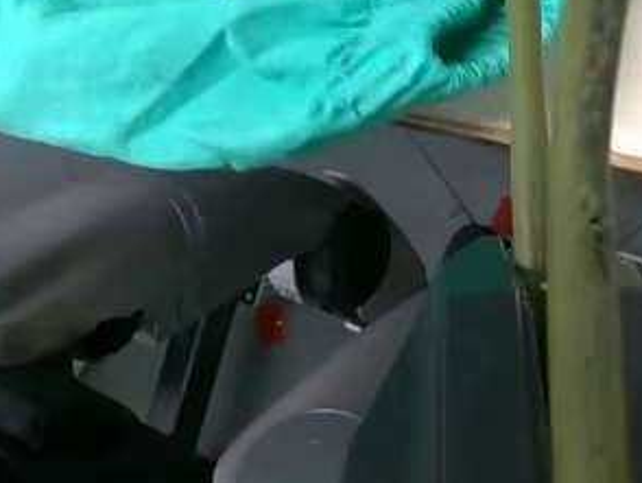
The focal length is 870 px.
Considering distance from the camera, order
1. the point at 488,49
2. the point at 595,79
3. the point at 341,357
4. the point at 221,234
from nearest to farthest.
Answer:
the point at 595,79 < the point at 488,49 < the point at 341,357 < the point at 221,234

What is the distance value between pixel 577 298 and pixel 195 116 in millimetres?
128

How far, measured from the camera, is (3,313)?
428mm

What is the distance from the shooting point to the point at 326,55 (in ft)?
0.54

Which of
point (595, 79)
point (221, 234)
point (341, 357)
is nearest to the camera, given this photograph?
point (595, 79)

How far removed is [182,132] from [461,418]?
131 mm

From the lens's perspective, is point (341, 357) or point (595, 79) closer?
point (595, 79)

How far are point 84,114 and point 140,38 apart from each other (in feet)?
0.09

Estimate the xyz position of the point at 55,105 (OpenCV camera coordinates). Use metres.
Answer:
(-0.060, -0.031, 0.205)

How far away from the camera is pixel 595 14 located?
0.199 ft

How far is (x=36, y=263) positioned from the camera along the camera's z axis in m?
0.45

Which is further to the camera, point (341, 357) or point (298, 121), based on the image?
point (341, 357)

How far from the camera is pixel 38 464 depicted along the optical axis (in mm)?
321

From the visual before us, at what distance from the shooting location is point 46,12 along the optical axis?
212mm

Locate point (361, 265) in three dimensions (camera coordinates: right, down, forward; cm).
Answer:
(3.4, 1.9, 69.1)

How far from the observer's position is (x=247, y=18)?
0.562 ft

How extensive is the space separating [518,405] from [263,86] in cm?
12.0

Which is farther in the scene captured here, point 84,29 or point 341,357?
point 341,357

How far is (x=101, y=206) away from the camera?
50.0 cm

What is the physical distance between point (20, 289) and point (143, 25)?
0.29 meters

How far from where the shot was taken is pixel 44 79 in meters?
0.20

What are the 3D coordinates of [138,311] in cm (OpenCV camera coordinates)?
(-9.9, 3.8, 49.7)
